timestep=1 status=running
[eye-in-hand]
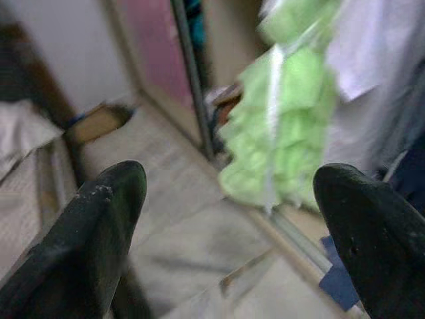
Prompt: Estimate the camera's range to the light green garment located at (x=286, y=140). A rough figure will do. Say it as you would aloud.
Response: Sixty-eight centimetres

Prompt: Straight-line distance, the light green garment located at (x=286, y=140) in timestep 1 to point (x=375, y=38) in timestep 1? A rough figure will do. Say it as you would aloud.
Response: Thirty-two centimetres

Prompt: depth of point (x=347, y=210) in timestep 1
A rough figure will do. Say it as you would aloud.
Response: Eight centimetres

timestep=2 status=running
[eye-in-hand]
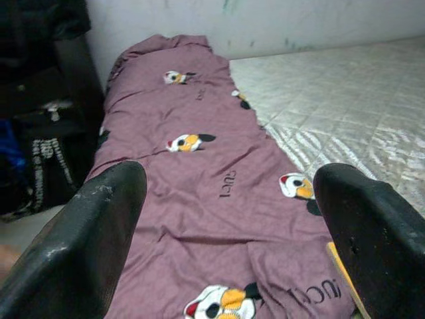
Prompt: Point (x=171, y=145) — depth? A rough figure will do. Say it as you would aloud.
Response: Seventy-two centimetres

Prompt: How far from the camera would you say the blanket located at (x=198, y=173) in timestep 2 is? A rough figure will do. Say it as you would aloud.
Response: Sixty-one centimetres

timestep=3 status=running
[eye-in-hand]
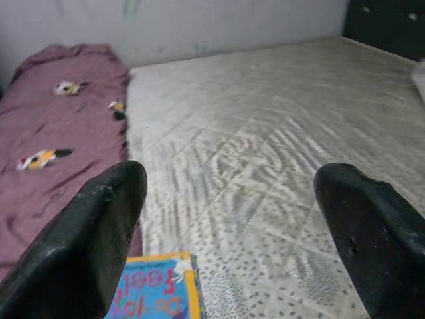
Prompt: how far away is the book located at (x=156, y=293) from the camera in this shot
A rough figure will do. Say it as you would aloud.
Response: Forty-two centimetres

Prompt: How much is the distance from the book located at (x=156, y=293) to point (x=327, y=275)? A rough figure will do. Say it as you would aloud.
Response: Twenty-eight centimetres

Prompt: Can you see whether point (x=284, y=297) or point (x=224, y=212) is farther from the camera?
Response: Point (x=224, y=212)

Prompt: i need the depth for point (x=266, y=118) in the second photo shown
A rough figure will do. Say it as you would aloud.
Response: Eighty-four centimetres

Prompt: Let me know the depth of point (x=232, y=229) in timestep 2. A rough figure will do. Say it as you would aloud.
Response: Forty-eight centimetres

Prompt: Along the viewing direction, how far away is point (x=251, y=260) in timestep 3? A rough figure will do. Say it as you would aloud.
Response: Forty-seven centimetres

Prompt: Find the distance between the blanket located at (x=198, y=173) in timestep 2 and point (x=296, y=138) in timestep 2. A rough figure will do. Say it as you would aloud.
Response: Thirty-one centimetres

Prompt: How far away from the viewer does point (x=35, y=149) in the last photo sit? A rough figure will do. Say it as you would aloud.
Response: Seventy-six centimetres

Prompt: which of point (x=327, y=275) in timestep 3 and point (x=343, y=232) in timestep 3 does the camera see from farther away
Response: Point (x=327, y=275) in timestep 3

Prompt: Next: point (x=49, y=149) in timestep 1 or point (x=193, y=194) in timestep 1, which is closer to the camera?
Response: Point (x=49, y=149) in timestep 1

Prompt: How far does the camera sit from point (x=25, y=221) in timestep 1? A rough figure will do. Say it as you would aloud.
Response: Fifty-nine centimetres

